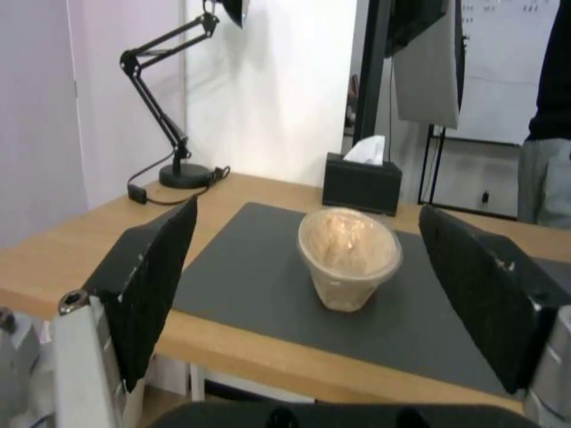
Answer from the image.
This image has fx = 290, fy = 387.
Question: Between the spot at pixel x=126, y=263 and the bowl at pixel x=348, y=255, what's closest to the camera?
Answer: The spot at pixel x=126, y=263 is closer.

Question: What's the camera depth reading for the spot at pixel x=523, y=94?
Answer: Close to 256.8 cm.

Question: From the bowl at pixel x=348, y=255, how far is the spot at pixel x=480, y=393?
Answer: They're about 22.4 cm apart.

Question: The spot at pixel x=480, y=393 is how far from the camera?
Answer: 31.5 cm.

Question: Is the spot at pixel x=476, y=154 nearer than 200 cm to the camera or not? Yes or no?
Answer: No.

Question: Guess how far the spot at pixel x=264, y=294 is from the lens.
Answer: 42.2 cm, roughly.

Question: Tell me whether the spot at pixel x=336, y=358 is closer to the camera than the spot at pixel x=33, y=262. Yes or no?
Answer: Yes.

